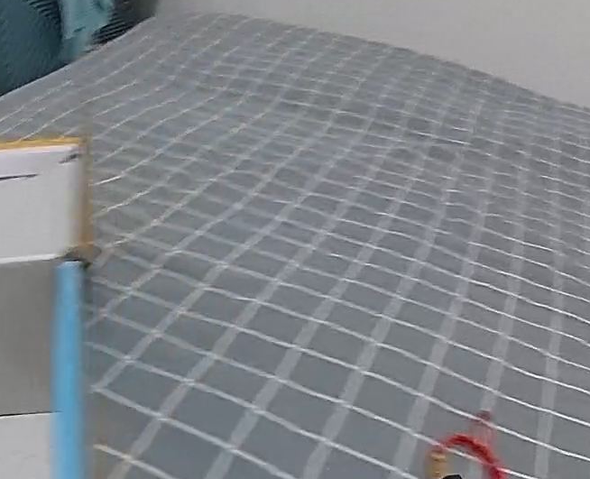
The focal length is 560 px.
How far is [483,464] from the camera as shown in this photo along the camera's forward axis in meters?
0.336

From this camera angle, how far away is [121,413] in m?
0.329

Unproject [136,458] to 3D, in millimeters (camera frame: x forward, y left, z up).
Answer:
(300, 92, -129)

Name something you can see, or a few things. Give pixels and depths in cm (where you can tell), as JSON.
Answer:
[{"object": "grey checked bedspread", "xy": [374, 247], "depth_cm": 55.9}, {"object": "red string bracelet", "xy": [474, 459]}]

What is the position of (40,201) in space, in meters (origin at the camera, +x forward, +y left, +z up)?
(0.468, 0.229, 0.040)

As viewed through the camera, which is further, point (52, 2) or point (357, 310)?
point (52, 2)

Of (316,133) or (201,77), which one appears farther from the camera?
(201,77)

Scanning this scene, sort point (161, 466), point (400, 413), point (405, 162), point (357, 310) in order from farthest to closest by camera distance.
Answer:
point (405, 162), point (357, 310), point (400, 413), point (161, 466)

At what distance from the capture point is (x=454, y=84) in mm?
959

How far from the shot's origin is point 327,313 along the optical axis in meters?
0.454

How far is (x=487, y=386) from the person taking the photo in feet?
1.330

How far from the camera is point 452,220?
0.632 m

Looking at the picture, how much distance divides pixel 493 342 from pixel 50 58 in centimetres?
92.2

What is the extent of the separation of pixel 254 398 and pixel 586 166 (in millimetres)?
705

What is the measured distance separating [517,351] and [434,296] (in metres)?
0.093

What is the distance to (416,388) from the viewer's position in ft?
1.282

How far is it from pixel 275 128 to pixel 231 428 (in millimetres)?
539

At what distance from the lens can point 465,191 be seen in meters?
0.699
